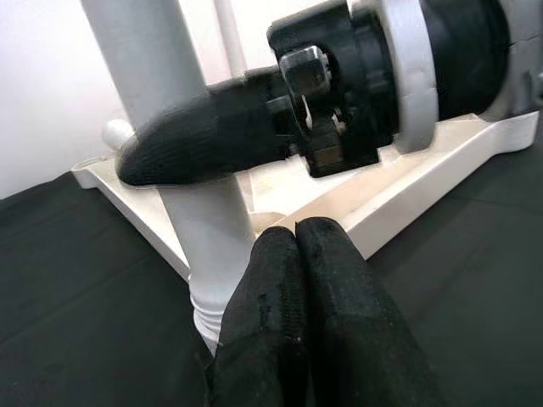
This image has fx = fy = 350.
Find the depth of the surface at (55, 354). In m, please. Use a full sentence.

The surface at (55, 354) has a depth from the camera of 0.240 metres.

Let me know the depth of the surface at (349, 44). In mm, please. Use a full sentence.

Relative to the camera, the surface at (349, 44) sits at a depth of 95 millimetres.

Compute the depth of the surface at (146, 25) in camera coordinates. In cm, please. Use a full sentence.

From the viewpoint of this photo, the surface at (146, 25) is 10.9 centimetres away.

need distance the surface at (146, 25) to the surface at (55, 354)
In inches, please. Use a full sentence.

In the real scene, the surface at (146, 25) and the surface at (55, 354) are separated by 9.4 inches, point to point.

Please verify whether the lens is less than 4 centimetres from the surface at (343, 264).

no

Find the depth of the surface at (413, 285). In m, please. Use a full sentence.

Looking through the camera, the surface at (413, 285) is about 0.216 metres away.

